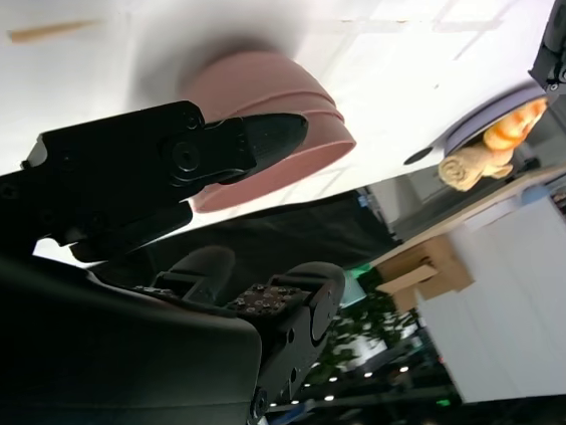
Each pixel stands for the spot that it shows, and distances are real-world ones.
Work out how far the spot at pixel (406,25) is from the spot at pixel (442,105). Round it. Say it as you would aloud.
Twenty-five centimetres
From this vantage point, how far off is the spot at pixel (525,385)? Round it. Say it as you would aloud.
Two hundred nine centimetres
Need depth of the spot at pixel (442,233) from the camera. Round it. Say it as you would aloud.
Two hundred twenty-three centimetres
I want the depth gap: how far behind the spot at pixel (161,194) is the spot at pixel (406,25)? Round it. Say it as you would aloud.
Twenty-four centimetres
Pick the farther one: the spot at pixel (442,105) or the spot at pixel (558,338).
The spot at pixel (558,338)
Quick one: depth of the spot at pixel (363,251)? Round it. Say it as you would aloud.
One hundred fifteen centimetres
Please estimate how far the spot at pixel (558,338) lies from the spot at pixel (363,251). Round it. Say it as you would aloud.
One hundred forty-five centimetres
